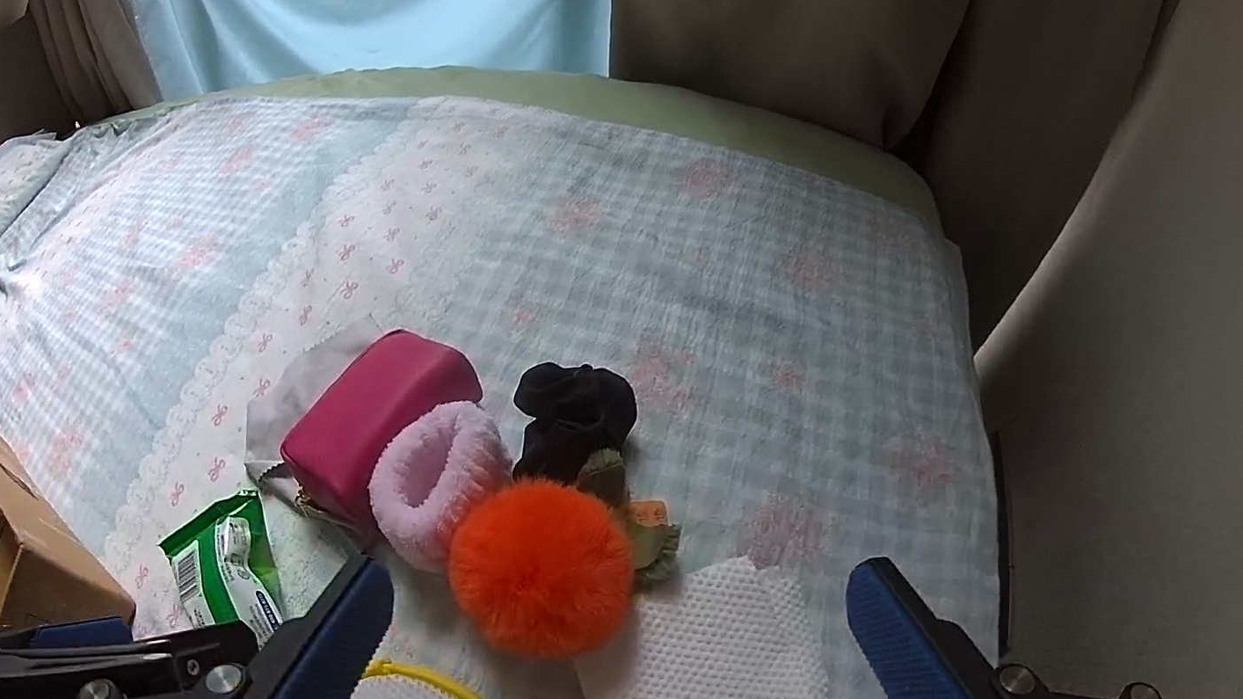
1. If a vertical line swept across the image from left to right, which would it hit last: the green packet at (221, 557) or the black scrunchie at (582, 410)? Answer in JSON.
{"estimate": "the black scrunchie"}
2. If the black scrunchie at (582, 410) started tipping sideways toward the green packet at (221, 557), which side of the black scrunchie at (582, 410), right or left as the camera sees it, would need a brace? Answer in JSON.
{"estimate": "left"}
